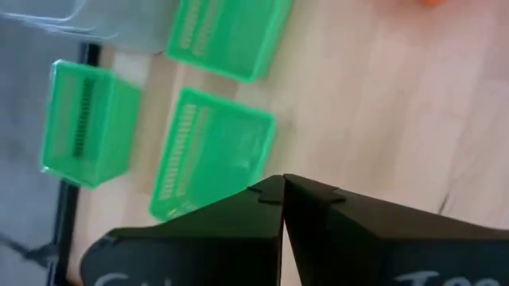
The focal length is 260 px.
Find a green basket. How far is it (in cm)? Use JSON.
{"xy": [94, 100], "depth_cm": 39.8}
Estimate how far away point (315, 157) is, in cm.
29.0
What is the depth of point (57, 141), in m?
0.372
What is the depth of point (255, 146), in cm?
31.2
